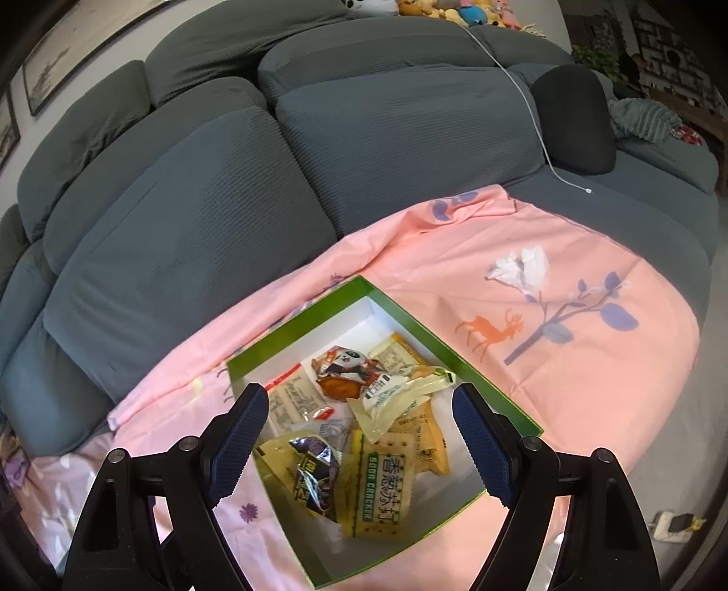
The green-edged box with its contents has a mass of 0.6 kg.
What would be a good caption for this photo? A robot gripper reaches toward a box of packaged snacks resting on a pink cloth in front of a grey sofa.
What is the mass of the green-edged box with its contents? 0.6 kg
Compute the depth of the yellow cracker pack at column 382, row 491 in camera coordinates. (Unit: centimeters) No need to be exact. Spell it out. nineteen centimetres
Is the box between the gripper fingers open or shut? The box is open, with its contents visible from above.
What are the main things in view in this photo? A grey sofa, a pink patterned cloth, a green-edged box of wrapped snacks, a white cable, some plush toys and two black gripper fingers.
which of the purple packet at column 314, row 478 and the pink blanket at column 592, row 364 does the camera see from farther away the pink blanket
